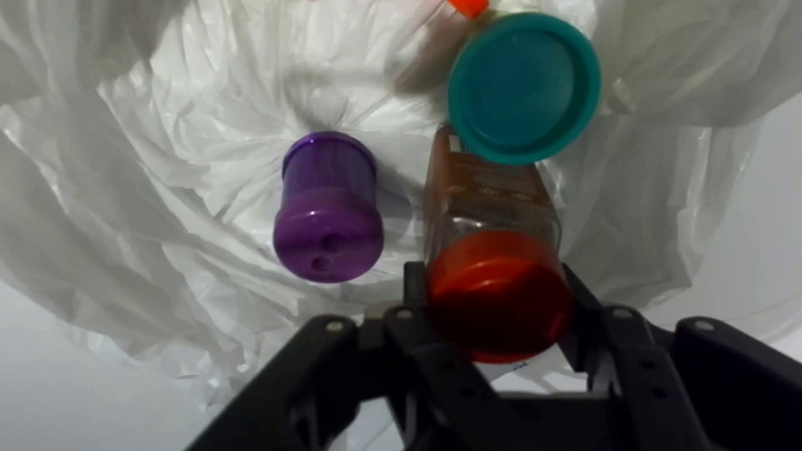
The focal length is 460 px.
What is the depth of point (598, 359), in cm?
12.6
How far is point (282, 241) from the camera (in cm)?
18.6
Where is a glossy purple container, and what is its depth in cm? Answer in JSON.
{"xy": [329, 230], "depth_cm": 18.3}
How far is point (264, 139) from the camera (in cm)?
22.3
